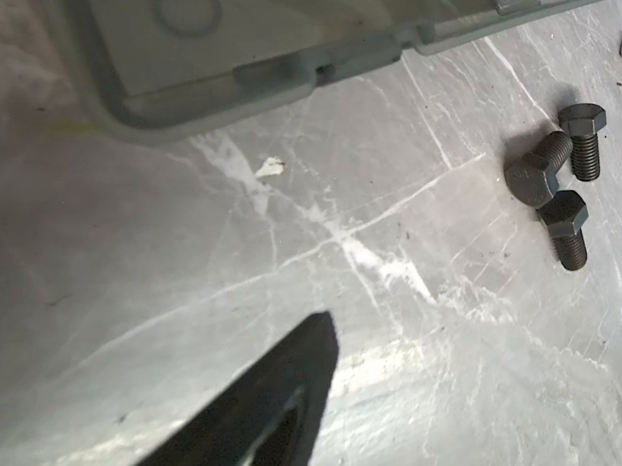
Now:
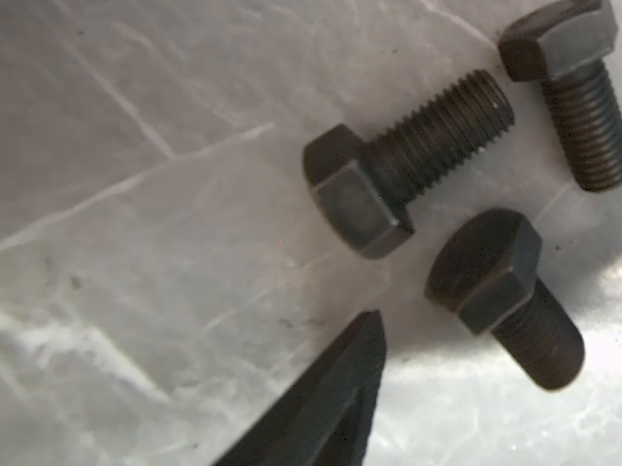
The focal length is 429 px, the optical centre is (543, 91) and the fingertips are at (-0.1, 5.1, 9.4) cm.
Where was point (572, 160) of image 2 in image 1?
[576, 169]
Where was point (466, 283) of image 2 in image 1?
[574, 210]
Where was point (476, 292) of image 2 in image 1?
[577, 213]
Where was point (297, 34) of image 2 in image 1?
[496, 112]
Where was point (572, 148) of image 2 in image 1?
[578, 163]
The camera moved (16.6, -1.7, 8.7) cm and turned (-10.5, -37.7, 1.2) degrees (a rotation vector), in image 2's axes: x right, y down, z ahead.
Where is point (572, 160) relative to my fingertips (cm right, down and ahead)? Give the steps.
In image 1: (576, 169)
Lens distortion: small
With the camera's turn undone = (576, 169) rotated by (10.5, 37.7, -1.2) degrees = (928, 94)
Disparity in x = 928 - 572 = 356 px
Pixels from centre = 928 - 543 = 385 px
Depth = (focal length * move right - pixels from centre * move ahead) / disparity = (429 * 16.6 - 385 * 8.7) / 356 = (7121.4 - 3349.5) / 356 = 3771.9 / 356 = 10.6 cm
Right of the camera = (x - centre x) * depth / focal length = (572 - 543) * 10.6 / 429 = 0.7 cm
Down from the camera = (y - centre y) * depth / focal length = (160 - 91) * 10.6 / 429 = 1.7 cm
From the fingertips = (right, down, depth) - fingertips = (0.7, 1.7, 10.6) - (-0.1, 5.1, 9.4) = (0.8, -3.4, 1.2) cm
Between the fingers? no
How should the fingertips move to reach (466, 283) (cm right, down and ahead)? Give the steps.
In image 1: (574, 210)
Lens distortion: small
With the camera's turn undone = (574, 210) rotated by (10.5, 37.7, -1.2) degrees = (921, 146)
Disparity in x = 921 - 466 = 455 px
Pixels from centre = 921 - 543 = 378 px
Depth = (focal length * move right - pixels from centre * move ahead) / disparity = (429 * 16.6 - 378 * 8.7) / 455 = (7121.4 - 3288.6) / 455 = 3832.8 / 455 = 8.4 cm
Right of the camera: about -1.5 cm
Down from the camera: about 3.5 cm
From the fingertips = (right, down, depth) - fingertips = (-1.5, 3.5, 8.4) - (-0.1, 5.1, 9.4) = (-1.4, -1.6, -1.0) cm
Between the fingers? no
